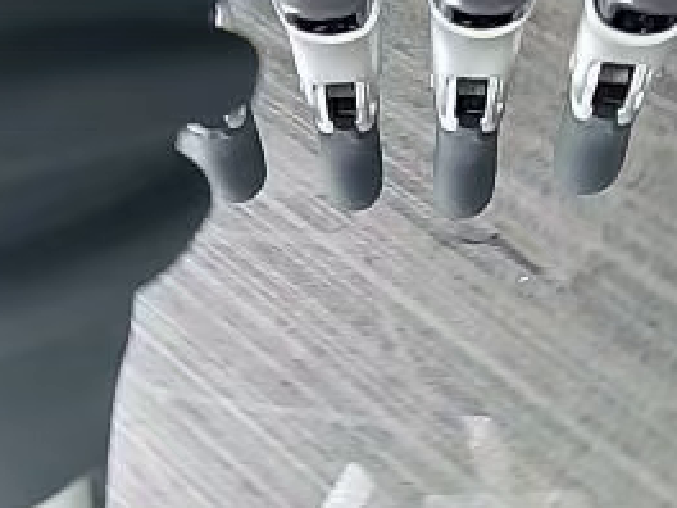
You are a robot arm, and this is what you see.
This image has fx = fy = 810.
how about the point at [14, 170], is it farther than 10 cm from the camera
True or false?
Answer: False.
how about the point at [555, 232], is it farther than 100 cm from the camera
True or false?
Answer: False.
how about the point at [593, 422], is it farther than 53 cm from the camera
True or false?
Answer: True.
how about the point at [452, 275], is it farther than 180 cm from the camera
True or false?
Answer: False.
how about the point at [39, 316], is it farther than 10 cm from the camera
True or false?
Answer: False.
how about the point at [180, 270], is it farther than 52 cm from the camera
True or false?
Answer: True.
